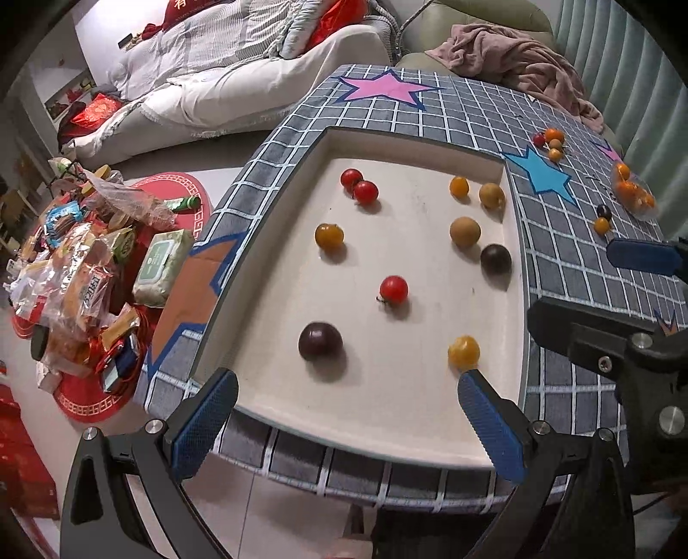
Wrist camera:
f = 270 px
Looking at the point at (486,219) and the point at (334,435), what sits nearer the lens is the point at (334,435).
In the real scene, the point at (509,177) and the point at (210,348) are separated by 12.2 in, point to point.
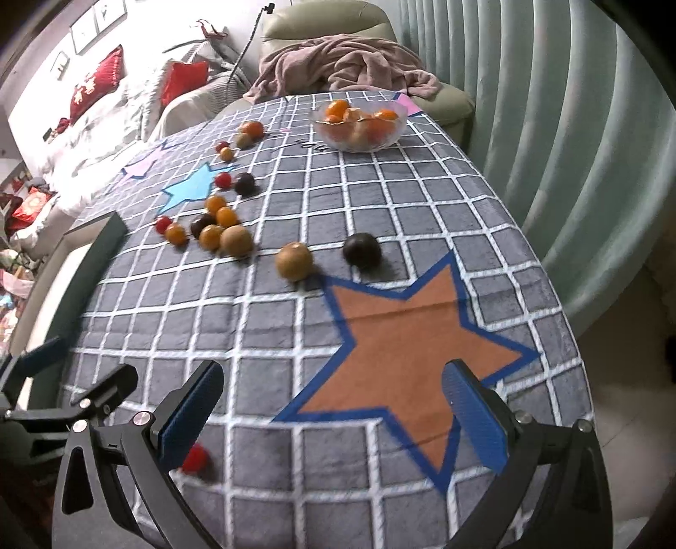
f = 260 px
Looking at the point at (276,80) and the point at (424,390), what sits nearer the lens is the point at (424,390).
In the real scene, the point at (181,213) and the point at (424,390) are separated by 11.8 in, point to point.
